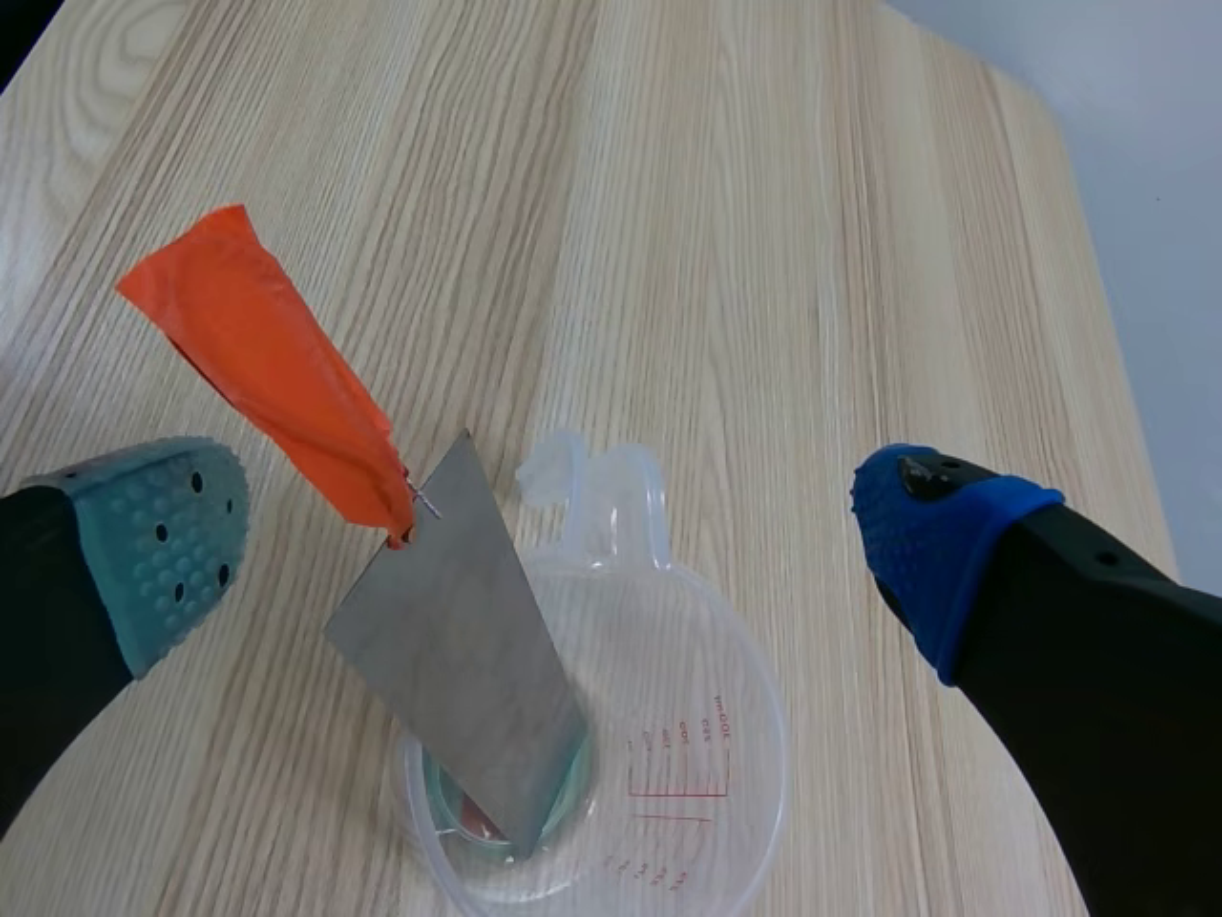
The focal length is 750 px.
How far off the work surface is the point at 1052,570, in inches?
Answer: Relative to the work surface, the height of the point at 1052,570 is 8.0 inches.
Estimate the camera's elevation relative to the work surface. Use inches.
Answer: The camera is 9.9 inches above the work surface.
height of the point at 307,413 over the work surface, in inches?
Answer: Measured up from the work surface, the point at 307,413 is at 6.0 inches.
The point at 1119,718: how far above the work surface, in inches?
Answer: Measured up from the work surface, the point at 1119,718 is at 8.1 inches.
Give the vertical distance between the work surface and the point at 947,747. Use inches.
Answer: The point at 947,747 is 0.0 inches above the work surface.
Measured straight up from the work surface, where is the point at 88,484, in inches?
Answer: Relative to the work surface, the height of the point at 88,484 is 6.3 inches.
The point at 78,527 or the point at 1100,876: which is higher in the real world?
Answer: The one that's higher is the point at 1100,876.
